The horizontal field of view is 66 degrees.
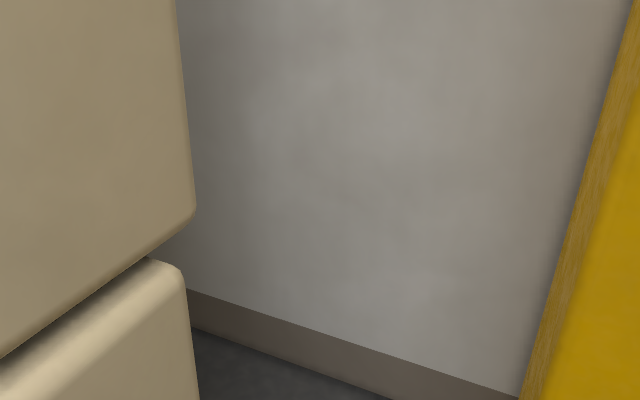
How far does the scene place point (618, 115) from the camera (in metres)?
0.71

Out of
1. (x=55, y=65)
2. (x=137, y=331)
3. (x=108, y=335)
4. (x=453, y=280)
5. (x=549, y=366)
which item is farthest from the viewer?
(x=453, y=280)

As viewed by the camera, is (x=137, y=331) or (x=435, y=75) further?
(x=435, y=75)

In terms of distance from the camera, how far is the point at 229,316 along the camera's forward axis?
5.188 feet

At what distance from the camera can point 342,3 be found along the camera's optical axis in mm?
1021

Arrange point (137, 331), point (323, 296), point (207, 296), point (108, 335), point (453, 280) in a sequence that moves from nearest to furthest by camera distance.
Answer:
point (108, 335) < point (137, 331) < point (453, 280) < point (323, 296) < point (207, 296)

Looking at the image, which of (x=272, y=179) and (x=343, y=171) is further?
(x=272, y=179)

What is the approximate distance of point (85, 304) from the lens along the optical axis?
0.75 meters

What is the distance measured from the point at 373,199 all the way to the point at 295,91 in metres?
0.31

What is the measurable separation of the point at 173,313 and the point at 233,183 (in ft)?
1.83

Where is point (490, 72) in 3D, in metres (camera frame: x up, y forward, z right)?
(0.247, 0.957, 0.330)

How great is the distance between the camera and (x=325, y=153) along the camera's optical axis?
1.19 m

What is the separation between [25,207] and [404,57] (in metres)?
0.74

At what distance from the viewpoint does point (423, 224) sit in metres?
1.15

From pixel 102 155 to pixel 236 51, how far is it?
569mm

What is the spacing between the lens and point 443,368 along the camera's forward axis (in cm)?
130.6

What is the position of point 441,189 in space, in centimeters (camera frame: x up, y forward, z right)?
(2.3, 109.9, 27.0)

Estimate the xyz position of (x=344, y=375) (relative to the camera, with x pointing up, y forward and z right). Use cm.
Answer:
(-52.3, 147.3, 7.3)

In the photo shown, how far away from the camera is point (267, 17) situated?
1103 mm

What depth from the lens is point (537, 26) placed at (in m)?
0.89

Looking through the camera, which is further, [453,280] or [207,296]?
[207,296]

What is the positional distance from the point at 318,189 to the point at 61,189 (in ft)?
2.23

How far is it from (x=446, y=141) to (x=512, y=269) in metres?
0.33
